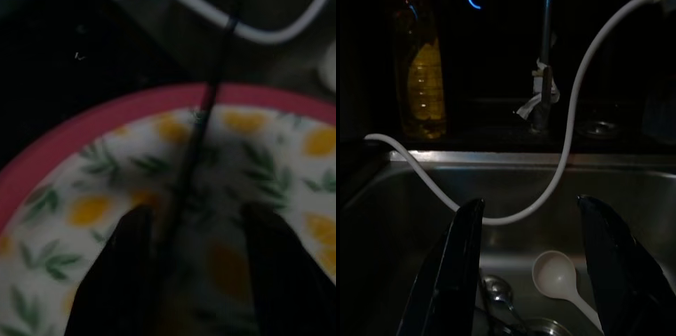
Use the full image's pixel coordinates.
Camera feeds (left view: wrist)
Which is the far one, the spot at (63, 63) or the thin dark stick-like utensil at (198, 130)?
the spot at (63, 63)
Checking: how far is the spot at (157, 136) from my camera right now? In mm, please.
166 millimetres
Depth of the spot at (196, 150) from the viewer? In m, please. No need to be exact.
0.16 metres
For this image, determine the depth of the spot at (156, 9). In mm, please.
295 millimetres
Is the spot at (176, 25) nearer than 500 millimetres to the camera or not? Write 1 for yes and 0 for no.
1
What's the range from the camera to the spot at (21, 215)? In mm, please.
146 millimetres
